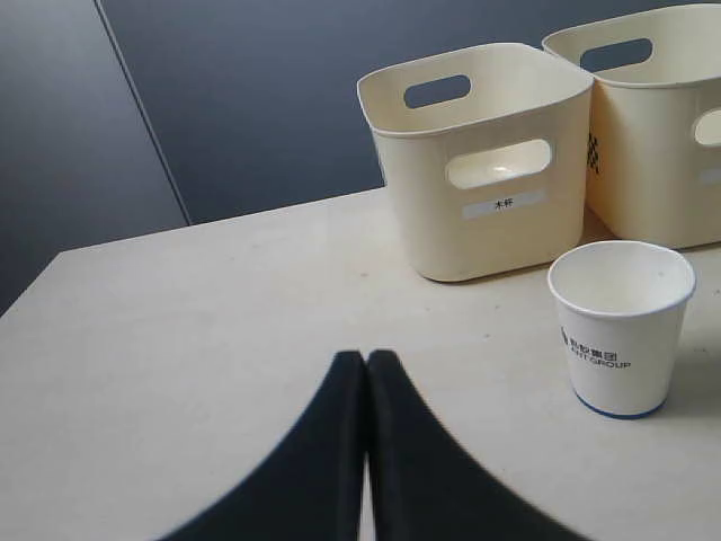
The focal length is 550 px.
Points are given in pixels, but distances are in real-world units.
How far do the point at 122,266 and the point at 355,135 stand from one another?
0.52 metres

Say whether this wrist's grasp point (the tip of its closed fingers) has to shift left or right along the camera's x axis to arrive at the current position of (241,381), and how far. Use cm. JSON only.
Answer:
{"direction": "left", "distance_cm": 9.7}

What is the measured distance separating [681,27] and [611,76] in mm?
91

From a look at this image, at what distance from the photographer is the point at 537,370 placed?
39.8 centimetres

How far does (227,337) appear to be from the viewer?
1.676 ft

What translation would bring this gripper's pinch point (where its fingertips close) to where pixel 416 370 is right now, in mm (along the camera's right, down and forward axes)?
(42, 63, 302)

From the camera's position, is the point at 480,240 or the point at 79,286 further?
the point at 79,286

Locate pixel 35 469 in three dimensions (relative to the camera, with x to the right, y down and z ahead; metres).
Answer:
(-0.237, 0.164, 0.411)

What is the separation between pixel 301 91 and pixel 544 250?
64.2cm

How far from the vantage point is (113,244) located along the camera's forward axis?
755 mm

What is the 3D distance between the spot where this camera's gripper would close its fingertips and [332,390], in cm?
2.5

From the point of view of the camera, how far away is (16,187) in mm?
1032

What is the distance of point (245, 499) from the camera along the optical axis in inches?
2.59

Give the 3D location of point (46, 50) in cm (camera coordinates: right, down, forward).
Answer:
(-52.8, -33.1, 95.0)

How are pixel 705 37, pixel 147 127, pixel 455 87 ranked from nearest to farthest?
1. pixel 705 37
2. pixel 455 87
3. pixel 147 127

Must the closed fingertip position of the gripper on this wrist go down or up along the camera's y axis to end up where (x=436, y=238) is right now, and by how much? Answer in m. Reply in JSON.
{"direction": "up", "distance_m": 0.038}

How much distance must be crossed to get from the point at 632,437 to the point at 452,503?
31.9cm

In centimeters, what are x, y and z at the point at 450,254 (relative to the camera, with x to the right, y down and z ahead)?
(8.1, 0.8, 49.2)

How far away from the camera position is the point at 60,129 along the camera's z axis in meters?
1.00

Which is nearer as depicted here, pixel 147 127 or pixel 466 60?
pixel 466 60

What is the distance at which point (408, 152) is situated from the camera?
447mm

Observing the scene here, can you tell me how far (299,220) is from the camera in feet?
2.29

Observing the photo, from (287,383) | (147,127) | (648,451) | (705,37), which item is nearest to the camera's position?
(648,451)

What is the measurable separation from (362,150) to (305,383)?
698 mm

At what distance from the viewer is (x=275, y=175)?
3.546 ft

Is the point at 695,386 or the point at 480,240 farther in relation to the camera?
the point at 480,240

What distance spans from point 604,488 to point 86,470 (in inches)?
13.51
